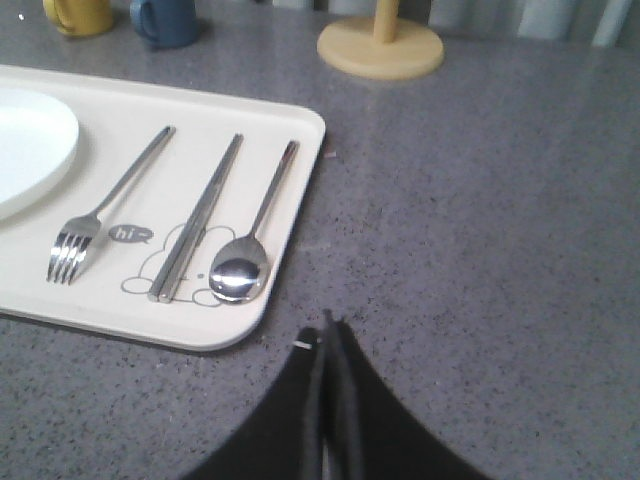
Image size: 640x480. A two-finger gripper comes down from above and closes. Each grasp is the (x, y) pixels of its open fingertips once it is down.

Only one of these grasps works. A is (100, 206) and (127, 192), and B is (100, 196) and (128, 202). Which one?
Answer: B

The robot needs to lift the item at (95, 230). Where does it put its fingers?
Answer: [[95, 196], [132, 203]]

